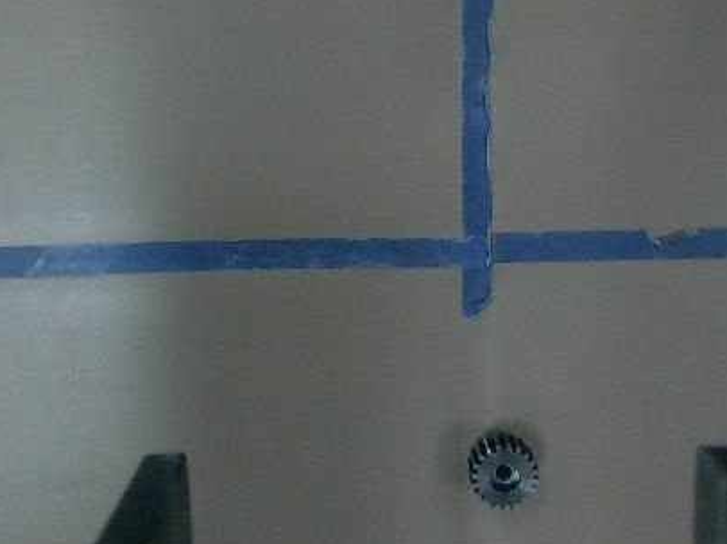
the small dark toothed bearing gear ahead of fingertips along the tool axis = 0.095 metres.
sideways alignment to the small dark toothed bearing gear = 0.028 metres right.
